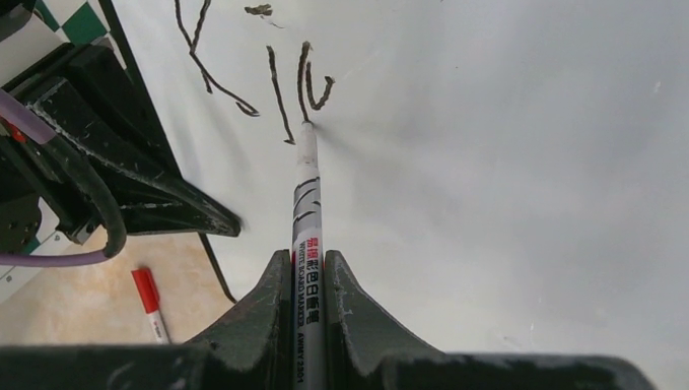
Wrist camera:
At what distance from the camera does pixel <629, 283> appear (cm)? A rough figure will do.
20 centimeters
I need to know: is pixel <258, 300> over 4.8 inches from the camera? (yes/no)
no
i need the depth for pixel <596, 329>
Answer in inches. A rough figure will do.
10 inches
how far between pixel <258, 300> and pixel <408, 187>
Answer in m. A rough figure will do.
0.11 meters
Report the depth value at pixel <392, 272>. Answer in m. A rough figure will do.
0.26 meters
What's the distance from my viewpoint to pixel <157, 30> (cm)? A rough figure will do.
17 centimeters
